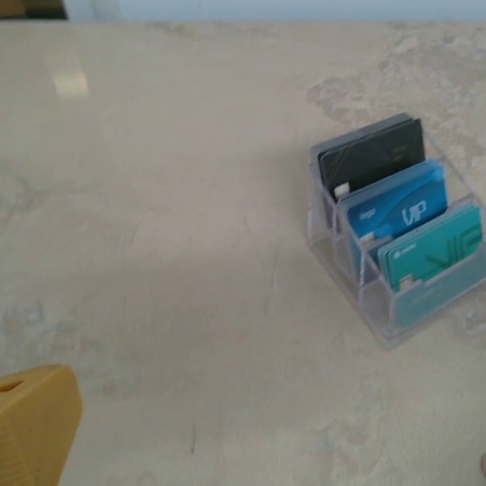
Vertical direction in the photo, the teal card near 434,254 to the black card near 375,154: up.
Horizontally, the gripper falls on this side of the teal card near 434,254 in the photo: left
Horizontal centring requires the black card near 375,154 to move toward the left.
